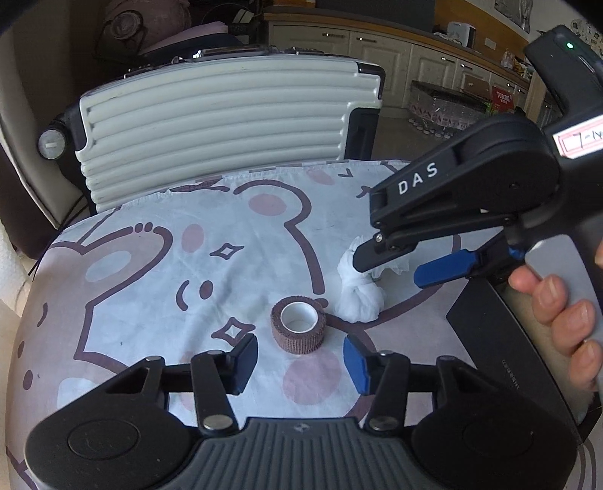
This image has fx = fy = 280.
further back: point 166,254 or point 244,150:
point 244,150
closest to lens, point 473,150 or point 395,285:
point 473,150
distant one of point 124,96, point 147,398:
point 124,96
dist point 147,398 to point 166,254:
26.4 cm
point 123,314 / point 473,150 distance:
30.1 cm
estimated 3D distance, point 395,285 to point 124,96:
40.5 cm
